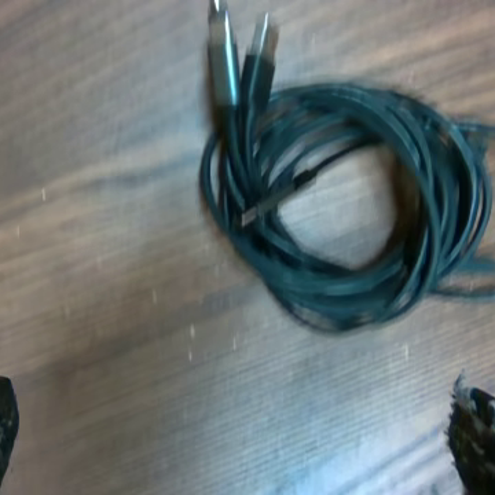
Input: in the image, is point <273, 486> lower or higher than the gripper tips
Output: Lower
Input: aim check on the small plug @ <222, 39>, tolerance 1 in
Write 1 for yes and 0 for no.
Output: 0
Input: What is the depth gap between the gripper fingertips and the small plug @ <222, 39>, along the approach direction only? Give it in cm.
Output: About 10.4 cm
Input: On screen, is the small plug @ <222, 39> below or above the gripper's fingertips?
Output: Above
